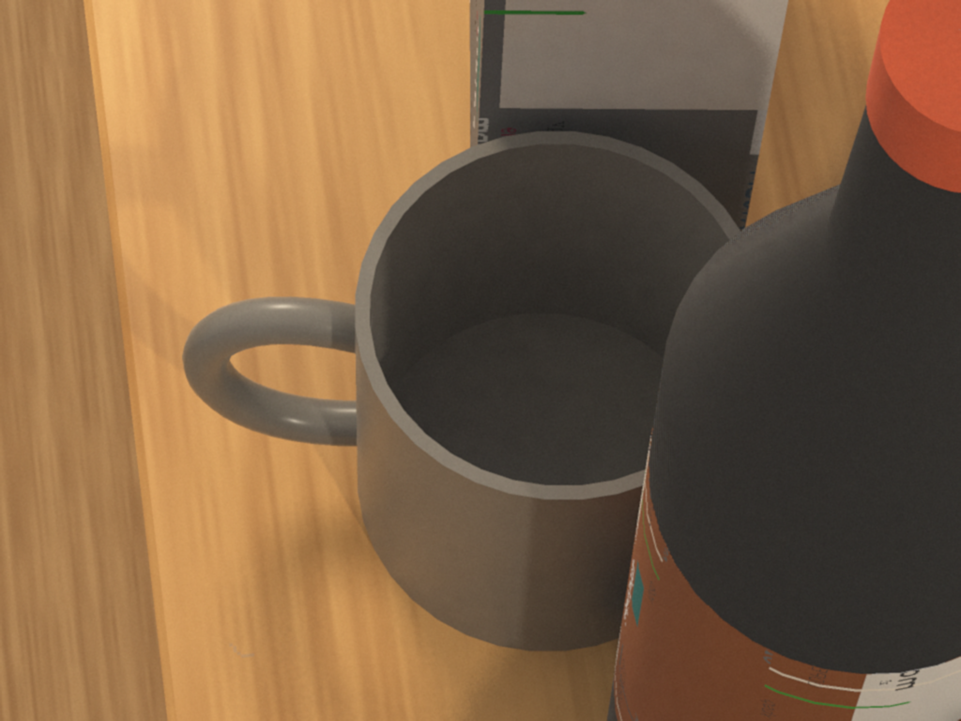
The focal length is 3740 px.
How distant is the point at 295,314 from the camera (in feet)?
2.494

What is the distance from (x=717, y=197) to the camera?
80.6 cm

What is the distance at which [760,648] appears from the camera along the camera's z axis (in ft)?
2.134

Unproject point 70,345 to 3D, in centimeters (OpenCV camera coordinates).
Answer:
(-16.8, -0.6, 152.9)

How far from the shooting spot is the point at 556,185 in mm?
784

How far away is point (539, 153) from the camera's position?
77.1cm

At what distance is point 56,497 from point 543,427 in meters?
0.699

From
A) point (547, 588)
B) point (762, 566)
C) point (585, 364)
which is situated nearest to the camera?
point (762, 566)

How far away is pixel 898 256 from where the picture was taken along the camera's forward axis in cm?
55.9

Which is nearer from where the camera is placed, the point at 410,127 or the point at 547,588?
the point at 547,588

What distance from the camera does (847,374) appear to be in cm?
58.7

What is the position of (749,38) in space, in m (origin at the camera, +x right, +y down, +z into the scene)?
(0.054, -0.064, 0.745)

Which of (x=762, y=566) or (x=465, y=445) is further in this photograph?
(x=465, y=445)

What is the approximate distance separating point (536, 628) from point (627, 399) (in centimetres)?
6.3

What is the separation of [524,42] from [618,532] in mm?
100

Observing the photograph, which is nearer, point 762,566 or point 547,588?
point 762,566

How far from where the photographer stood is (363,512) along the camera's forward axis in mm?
815

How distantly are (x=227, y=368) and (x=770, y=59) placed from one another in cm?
13.2

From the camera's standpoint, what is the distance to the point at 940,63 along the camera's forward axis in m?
0.526

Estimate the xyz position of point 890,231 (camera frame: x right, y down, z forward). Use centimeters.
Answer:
(6.1, -1.9, 55.5)

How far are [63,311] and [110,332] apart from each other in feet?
0.072

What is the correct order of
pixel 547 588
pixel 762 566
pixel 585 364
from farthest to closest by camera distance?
pixel 585 364
pixel 547 588
pixel 762 566

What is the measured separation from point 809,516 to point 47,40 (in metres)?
1.024
